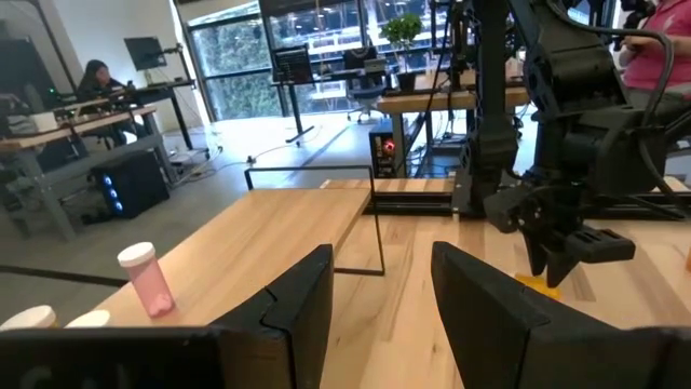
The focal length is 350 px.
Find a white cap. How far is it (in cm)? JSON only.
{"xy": [37, 318], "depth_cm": 22.0}
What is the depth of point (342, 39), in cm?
407.6
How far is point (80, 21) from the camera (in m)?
3.473
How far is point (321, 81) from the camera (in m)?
3.998
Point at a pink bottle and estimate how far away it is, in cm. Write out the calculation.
Location: (137, 259)
Edges: (132, 245), (166, 313)
Size in the image = √((166 − 132)² + (313 − 245)²) = 76 px
Real size ≈ 6.6 cm
Depth = focal length × real size / size in the image = 350 × 6.6 / 76 = 30.4 cm
